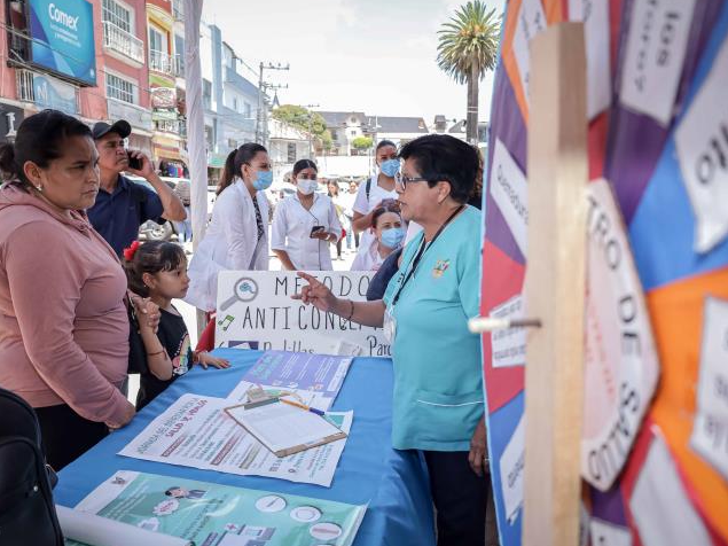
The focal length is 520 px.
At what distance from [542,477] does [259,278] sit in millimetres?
2475

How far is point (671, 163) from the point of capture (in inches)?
15.1

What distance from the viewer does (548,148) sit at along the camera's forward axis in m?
0.46

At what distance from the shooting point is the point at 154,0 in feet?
80.1

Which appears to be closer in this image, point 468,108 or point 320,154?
point 468,108

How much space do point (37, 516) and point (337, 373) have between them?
136cm

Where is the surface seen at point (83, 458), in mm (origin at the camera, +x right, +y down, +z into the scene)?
(-778, 513, 1453)

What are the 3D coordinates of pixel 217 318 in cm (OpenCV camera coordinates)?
(-80, 25, 283)

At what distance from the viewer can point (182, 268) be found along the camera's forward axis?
2.30 m

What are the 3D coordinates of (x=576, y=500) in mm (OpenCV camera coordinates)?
(193, 207, 469)

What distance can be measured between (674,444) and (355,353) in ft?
7.83

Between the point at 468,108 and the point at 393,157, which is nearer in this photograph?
the point at 393,157

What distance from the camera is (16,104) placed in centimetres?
1597

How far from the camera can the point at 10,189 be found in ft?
5.02

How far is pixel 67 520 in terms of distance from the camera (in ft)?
3.67

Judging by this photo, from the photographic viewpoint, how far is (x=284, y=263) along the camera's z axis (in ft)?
14.5

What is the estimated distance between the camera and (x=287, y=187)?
22.8 meters

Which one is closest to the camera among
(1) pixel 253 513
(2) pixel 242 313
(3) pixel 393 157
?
(1) pixel 253 513

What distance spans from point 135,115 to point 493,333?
24.8 m

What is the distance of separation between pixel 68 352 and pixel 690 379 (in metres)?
1.53

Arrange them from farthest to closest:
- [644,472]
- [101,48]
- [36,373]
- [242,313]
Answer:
1. [101,48]
2. [242,313]
3. [36,373]
4. [644,472]

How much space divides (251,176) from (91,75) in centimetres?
1909
